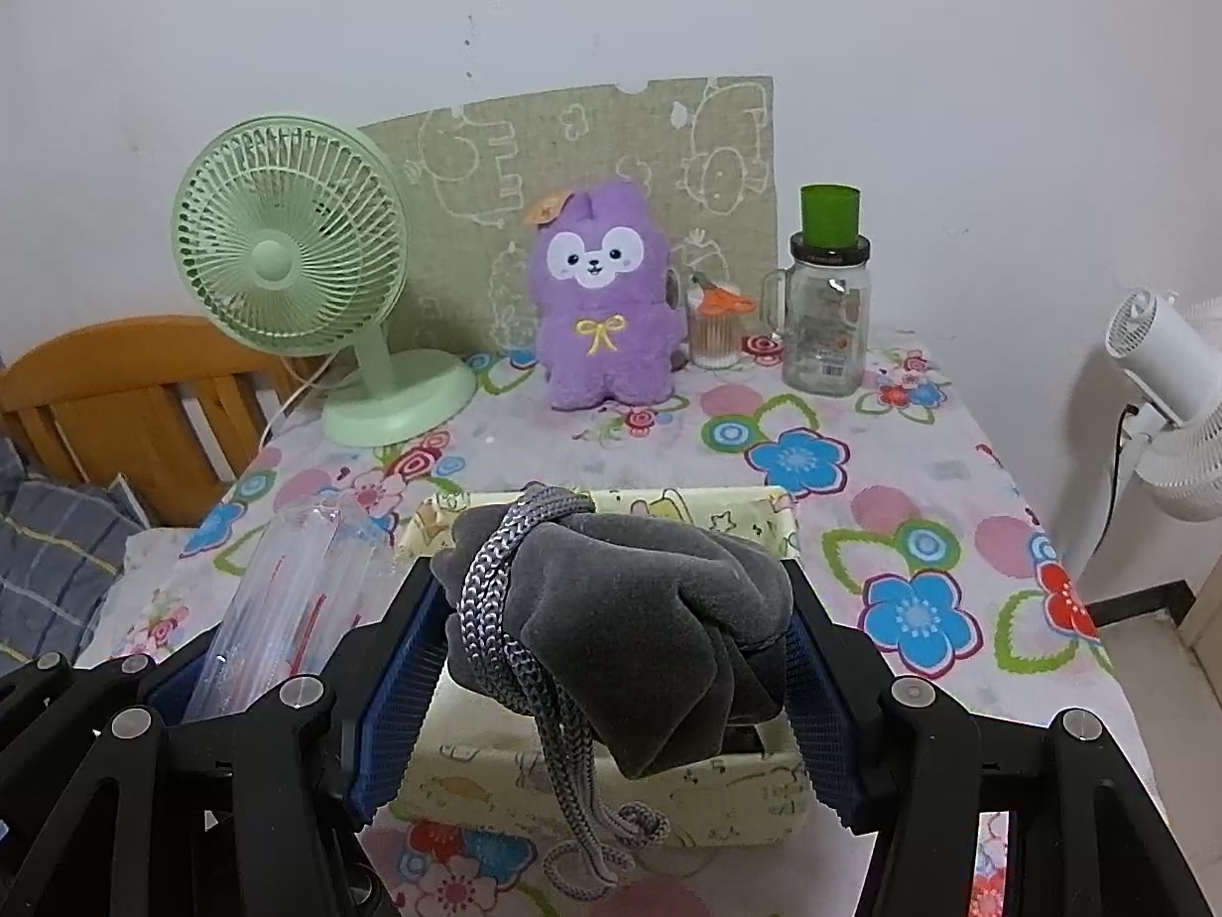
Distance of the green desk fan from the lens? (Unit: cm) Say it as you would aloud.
Forty centimetres
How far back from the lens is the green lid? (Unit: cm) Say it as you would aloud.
Forty-six centimetres
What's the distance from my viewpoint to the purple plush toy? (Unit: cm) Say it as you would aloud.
Fifty-four centimetres
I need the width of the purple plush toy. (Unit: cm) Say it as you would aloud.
Twelve centimetres
